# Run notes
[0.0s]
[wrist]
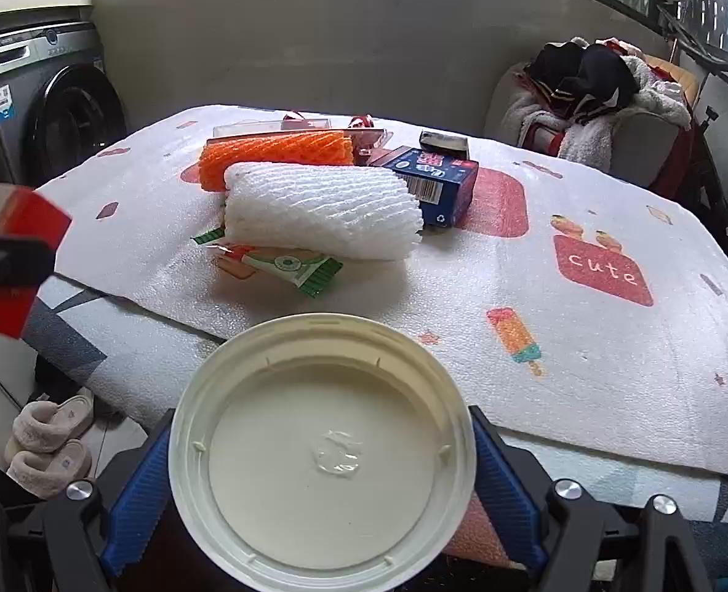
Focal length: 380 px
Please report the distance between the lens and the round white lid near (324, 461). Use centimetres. Around 10.6 centimetres.
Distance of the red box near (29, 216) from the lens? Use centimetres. Around 9.8 centimetres.
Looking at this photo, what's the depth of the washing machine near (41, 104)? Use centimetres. Around 55.9 centimetres.
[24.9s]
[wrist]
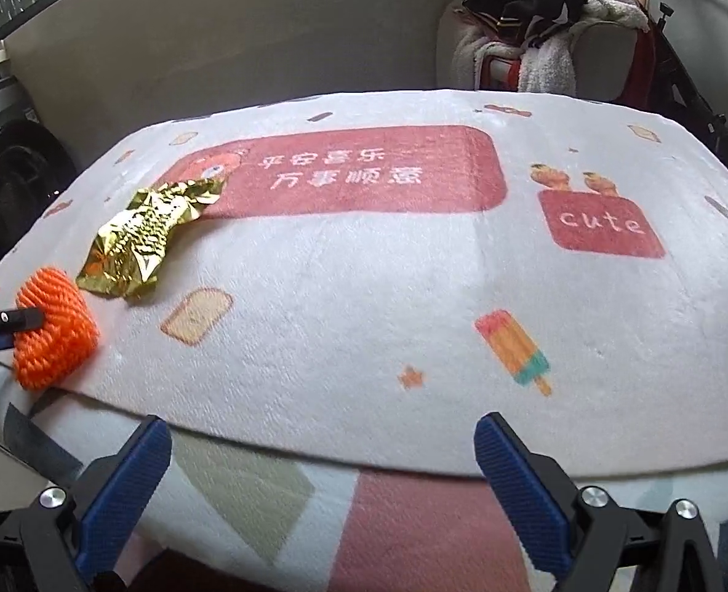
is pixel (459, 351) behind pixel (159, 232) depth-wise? No.
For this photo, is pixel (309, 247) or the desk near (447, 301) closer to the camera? The desk near (447, 301).
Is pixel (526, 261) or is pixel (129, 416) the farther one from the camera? Pixel (526, 261).
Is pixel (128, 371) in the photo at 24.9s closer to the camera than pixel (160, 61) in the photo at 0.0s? Yes.
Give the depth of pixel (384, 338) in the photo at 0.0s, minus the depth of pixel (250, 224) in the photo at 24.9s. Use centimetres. -16.2 centimetres.
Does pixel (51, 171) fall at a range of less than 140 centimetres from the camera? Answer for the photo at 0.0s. Yes.
